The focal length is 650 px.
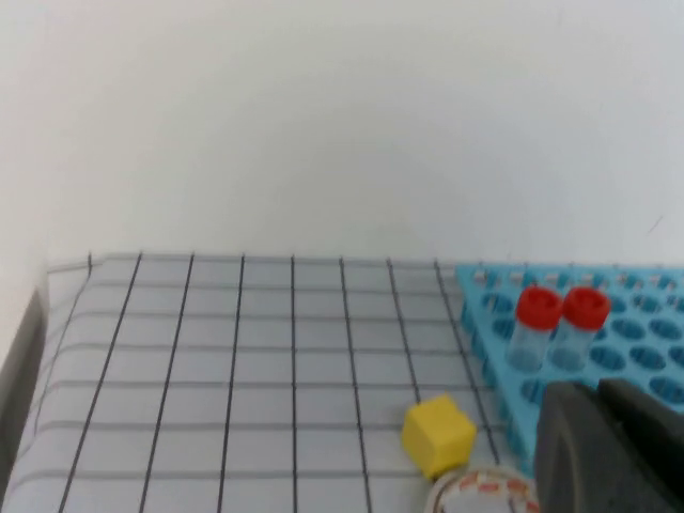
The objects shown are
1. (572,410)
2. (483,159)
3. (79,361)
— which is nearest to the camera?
(572,410)

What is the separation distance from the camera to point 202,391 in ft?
1.736

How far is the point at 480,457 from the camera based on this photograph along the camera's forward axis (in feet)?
1.635

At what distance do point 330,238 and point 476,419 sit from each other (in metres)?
0.247

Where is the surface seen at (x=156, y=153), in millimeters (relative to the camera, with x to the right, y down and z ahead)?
(-178, -105, 618)

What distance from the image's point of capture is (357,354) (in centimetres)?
58.2

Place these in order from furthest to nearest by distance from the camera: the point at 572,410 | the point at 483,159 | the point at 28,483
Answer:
1. the point at 483,159
2. the point at 28,483
3. the point at 572,410

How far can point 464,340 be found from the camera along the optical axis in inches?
24.15

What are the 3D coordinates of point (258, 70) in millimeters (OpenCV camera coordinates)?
(-76, -172, 577)

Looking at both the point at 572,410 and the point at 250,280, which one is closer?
the point at 572,410

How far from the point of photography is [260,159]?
626 mm

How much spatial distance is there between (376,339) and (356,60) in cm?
25.2

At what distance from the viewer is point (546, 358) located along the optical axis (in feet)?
1.675

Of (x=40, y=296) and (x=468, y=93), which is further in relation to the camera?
(x=40, y=296)

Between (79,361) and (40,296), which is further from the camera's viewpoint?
(40,296)

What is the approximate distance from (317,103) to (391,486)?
0.338m

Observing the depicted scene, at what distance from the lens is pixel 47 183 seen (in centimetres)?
62.9

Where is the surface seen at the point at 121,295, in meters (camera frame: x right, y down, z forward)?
(-0.212, 0.030, 0.621)

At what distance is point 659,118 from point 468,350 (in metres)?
0.278

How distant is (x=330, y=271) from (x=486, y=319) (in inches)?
7.68

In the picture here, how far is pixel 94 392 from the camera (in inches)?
20.35

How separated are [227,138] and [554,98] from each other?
0.991 ft

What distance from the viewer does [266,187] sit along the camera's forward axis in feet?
2.110
